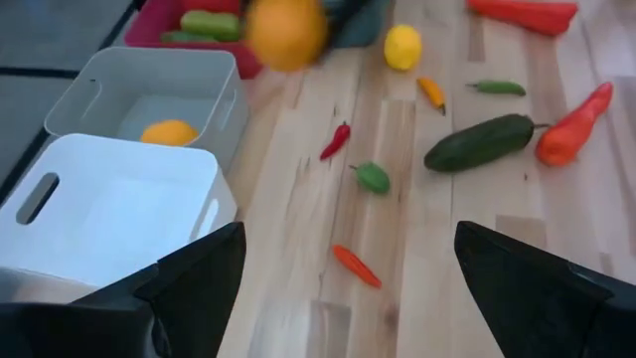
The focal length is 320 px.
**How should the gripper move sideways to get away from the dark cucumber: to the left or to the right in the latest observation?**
Left.

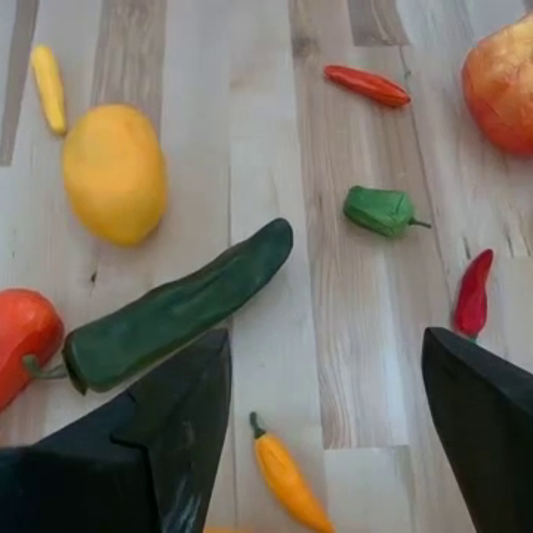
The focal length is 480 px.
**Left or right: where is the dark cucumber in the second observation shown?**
Left.

